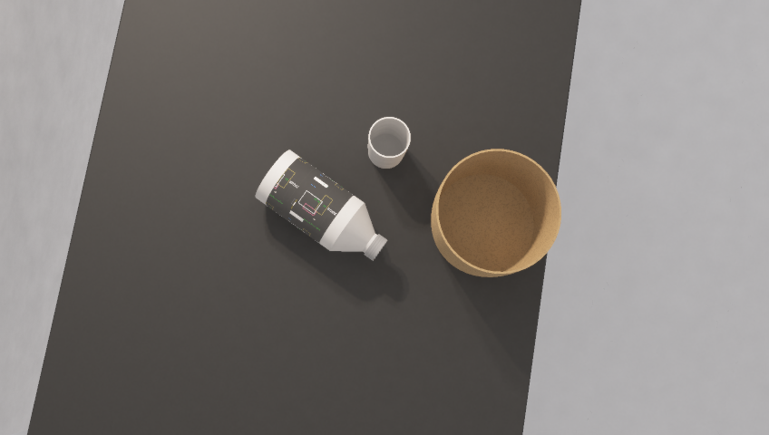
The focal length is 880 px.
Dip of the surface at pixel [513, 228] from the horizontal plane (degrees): 0
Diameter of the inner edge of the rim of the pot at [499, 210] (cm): 14
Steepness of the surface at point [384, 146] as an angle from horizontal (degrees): 0
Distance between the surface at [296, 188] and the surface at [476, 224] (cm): 23
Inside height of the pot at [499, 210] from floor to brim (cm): 10
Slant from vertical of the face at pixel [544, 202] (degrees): 3
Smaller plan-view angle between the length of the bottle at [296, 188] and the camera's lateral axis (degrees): 35
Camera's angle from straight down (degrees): 9
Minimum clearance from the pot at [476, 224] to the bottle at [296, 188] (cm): 5
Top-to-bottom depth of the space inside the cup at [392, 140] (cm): 7
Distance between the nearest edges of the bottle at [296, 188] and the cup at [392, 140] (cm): 5
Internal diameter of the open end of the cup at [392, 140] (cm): 5
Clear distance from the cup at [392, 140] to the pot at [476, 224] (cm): 6
